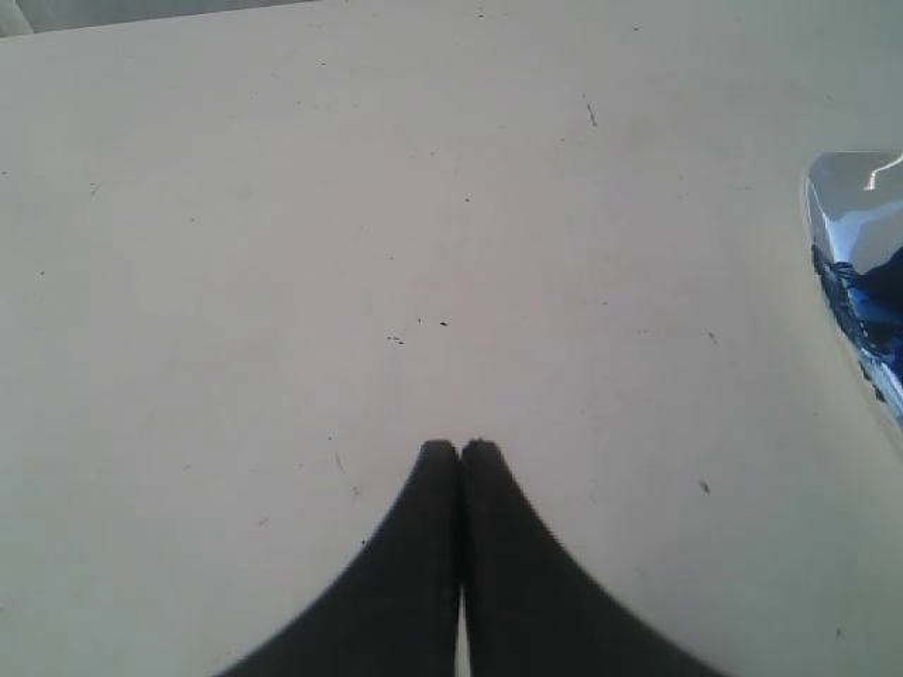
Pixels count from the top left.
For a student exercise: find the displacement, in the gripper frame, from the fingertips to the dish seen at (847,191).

Right by 190 mm / up by 6 mm / forward by 235 mm.

